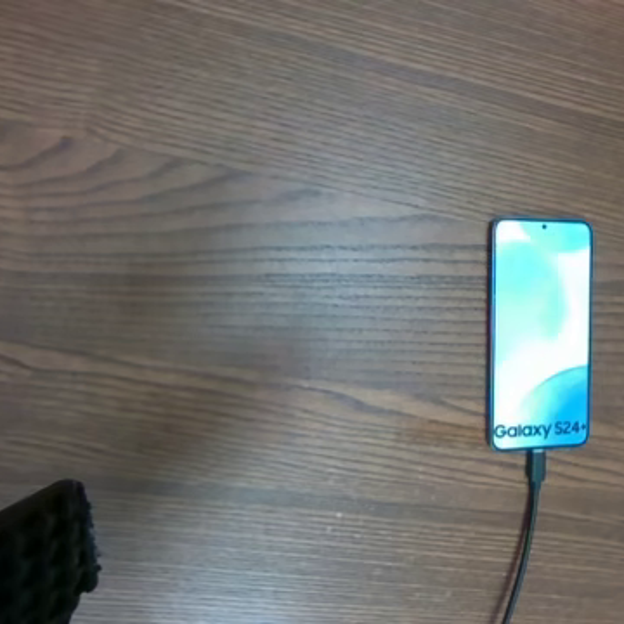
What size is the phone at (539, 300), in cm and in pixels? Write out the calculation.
Real size ≈ 15.6 cm
Edges: (538, 448), (541, 221)
Size in pixels = √((541 - 538)² + (448 - 221)²) = 227 px
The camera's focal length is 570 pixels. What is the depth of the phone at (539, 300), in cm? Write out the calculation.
Distance = focal length × real size / size in pixels = 570 × 15.6 / 227 = 39.2 cm
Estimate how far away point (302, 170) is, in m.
0.354
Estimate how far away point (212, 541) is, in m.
0.348
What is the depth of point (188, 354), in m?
0.341
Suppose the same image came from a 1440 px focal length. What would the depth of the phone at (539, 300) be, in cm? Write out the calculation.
Distance = focal length × real size / size in pixels = 1440 × 15.6 / 227 = 99.0 cm
